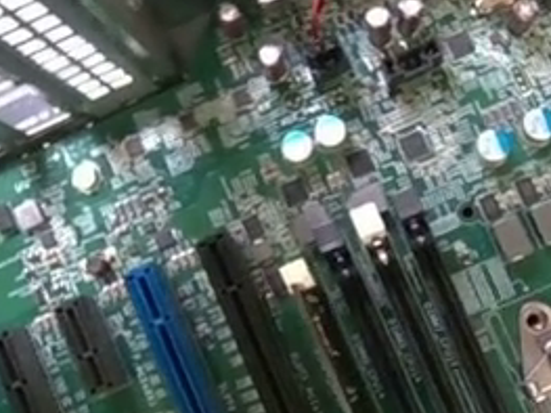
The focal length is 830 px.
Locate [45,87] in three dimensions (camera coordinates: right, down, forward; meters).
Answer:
(-0.052, -0.027, 0.196)

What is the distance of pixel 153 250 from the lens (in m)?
0.224

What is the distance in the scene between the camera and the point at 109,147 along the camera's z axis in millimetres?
229

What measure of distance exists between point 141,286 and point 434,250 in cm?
7.5

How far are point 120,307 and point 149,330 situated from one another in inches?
0.66

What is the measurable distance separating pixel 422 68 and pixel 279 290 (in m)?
0.067

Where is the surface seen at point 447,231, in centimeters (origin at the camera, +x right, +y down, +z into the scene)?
(4.5, 0.7, 21.3)

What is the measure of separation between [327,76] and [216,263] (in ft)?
0.183

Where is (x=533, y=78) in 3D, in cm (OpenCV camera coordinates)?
(6.7, -3.3, 21.4)

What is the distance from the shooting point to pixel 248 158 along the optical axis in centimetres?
22.3

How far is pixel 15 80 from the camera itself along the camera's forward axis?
0.188 m

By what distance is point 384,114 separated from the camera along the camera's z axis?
0.718ft

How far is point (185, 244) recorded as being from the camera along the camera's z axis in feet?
0.731

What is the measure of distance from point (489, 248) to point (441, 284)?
0.056 ft

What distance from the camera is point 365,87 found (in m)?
0.220

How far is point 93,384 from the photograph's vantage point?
210 millimetres

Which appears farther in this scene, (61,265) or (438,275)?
(61,265)

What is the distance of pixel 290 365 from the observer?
0.214 meters

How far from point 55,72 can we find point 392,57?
81 mm
